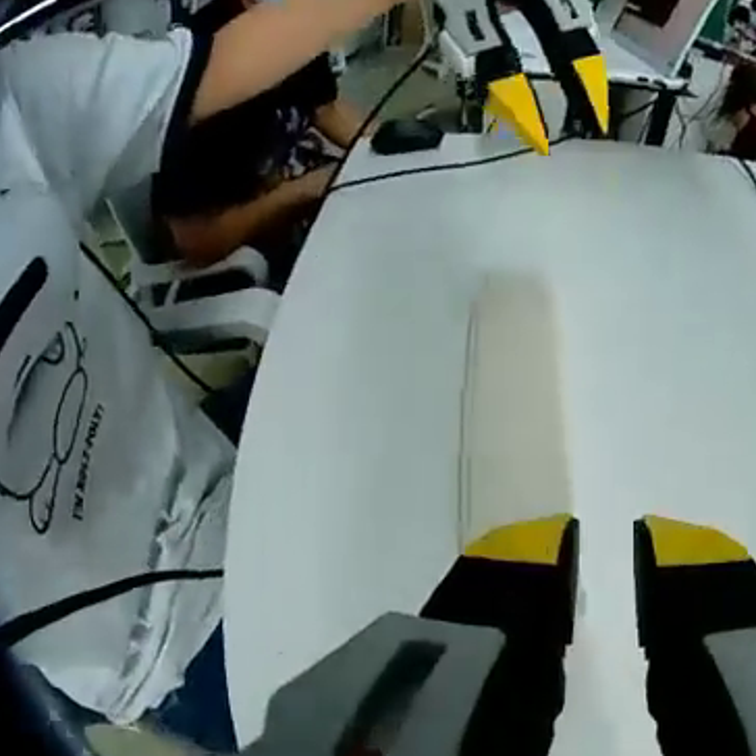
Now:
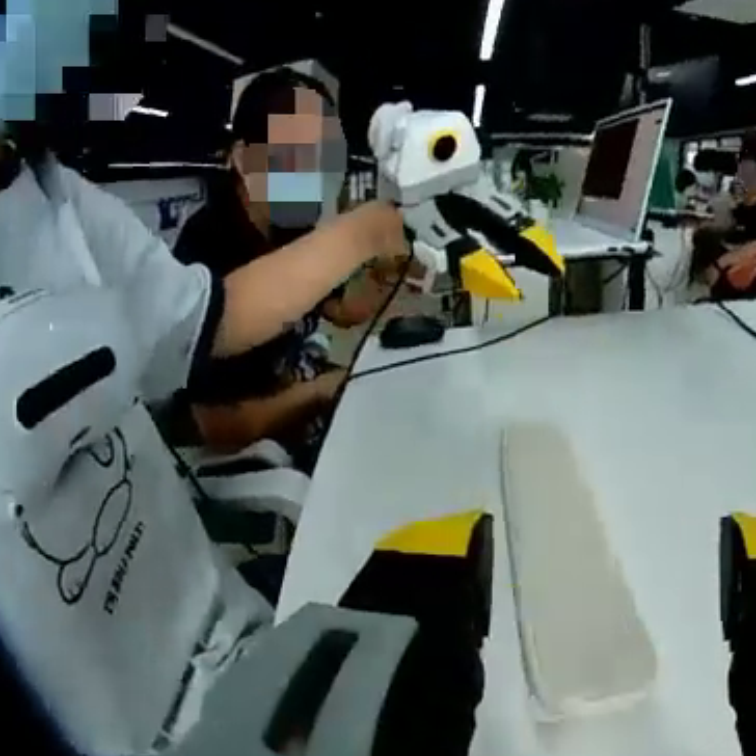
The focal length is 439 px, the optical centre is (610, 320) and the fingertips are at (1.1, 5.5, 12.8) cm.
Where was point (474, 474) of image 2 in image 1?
[445, 329]
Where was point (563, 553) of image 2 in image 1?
[518, 440]
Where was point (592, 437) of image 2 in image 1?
[577, 300]
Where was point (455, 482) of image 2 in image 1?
[426, 338]
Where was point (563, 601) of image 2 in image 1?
[508, 495]
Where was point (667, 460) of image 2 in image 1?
[648, 347]
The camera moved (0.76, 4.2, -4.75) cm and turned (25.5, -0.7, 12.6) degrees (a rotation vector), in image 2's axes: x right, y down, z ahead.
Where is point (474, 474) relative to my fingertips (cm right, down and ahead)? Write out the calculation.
Match in image 1: (445, 329)
Lens distortion: too large to triangulate
Estimated depth ≈ 32.2 cm
Right of the camera ≈ -10.8 cm
Down from the camera ≈ 12.3 cm
Offset = (right, down, depth) - fingertips = (-10.8, 12.3, 32.2) - (1.1, 5.5, 12.8) = (-11.9, 6.8, 19.4) cm
Between the fingers? no
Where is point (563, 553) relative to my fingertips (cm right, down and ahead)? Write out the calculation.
Match in image 1: (518, 440)
Lens distortion: too large to triangulate
Estimated depth ≈ 24.6 cm
Right of the camera ≈ -2.9 cm
Down from the camera ≈ 14.6 cm
Offset = (right, down, depth) - fingertips = (-2.9, 14.6, 24.6) - (1.1, 5.5, 12.8) = (-4.0, 9.1, 11.8) cm
Between the fingers? no
